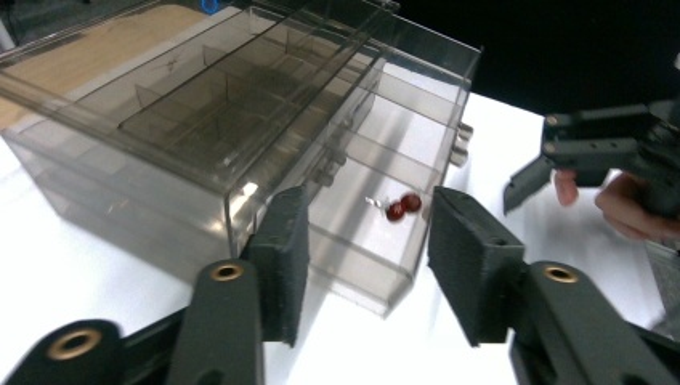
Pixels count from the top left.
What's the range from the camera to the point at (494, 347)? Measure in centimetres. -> 21.5
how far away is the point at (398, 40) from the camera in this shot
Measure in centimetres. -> 28.9
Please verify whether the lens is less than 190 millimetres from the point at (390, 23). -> No.
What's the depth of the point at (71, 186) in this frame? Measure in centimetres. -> 17.8
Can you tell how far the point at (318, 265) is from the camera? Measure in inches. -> 5.5
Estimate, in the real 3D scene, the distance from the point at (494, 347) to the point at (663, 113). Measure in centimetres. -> 17.0
